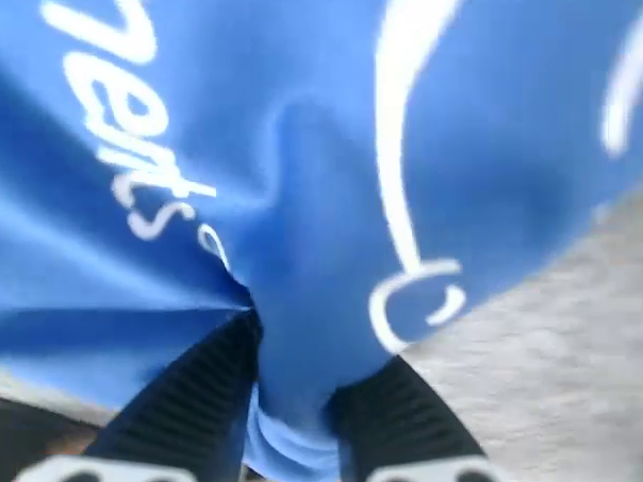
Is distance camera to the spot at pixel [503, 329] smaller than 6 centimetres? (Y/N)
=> N
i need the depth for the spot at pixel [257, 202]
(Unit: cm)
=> 10.6 centimetres
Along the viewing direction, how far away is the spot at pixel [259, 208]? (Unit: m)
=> 0.106 metres
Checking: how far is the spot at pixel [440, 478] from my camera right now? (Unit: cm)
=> 7.5 centimetres
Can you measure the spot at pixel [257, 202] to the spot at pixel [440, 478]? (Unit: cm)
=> 6.4 centimetres
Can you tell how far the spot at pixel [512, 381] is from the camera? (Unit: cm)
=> 15.6 centimetres
